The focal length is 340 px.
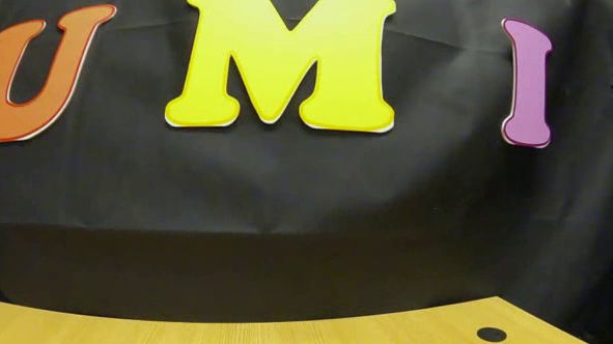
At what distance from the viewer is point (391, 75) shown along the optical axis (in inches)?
20.38

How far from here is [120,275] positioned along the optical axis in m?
0.429

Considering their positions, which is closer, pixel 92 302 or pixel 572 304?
pixel 92 302

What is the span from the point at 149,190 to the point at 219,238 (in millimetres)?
130

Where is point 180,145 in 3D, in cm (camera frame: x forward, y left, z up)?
(45.6, 18.1, 4.8)

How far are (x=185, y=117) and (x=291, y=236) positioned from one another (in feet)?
0.838

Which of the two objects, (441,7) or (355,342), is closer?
(355,342)

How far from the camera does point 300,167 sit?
1.599 ft

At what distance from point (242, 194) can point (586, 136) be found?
704mm

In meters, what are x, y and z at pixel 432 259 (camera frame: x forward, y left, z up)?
(0.520, -0.215, -0.167)

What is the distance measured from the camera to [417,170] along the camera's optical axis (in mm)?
516

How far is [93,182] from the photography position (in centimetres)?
42.0

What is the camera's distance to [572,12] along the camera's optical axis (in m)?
0.540

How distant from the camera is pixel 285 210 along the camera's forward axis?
0.478 meters

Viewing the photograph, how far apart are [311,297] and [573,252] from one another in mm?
584

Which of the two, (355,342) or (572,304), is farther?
(572,304)

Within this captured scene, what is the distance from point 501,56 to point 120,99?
667 mm

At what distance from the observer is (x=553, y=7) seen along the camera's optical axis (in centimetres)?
54.4

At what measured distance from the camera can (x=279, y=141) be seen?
48.5 centimetres

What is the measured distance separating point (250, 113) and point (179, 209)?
187 millimetres

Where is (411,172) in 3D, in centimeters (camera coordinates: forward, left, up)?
(51.5, -16.7, 0.2)
